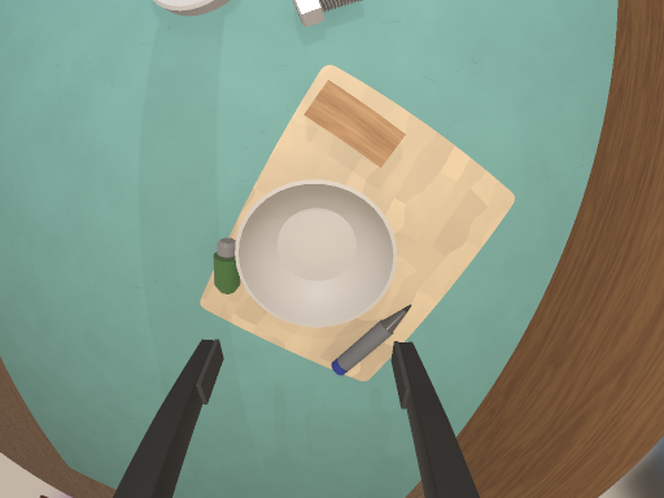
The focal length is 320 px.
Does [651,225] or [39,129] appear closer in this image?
[39,129]

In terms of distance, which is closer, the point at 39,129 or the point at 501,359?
the point at 39,129

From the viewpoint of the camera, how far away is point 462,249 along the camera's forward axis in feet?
0.92

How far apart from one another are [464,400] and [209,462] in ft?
1.37

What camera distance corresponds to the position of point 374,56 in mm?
216

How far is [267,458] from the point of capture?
1.373 ft

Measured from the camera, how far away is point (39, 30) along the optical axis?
180mm

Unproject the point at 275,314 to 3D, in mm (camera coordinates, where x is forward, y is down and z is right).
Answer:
(267, 55, -48)

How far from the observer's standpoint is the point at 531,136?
23.7 cm

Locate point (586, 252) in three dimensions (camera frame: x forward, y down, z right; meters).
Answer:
(0.487, 0.006, 0.488)

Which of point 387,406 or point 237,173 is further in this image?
point 387,406

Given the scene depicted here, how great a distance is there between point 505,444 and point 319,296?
0.66 metres

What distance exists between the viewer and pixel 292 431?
1.264ft

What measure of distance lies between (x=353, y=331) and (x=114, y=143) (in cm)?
29.2

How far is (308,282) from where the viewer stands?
28.7 cm

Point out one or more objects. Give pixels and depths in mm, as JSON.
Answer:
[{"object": "block", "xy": [354, 123], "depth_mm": 216}, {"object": "marker", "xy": [368, 343], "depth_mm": 300}, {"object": "plug", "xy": [226, 266], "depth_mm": 259}, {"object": "bowl", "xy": [315, 253], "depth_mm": 277}]

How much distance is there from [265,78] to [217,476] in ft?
2.00

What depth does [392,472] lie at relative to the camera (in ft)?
1.44
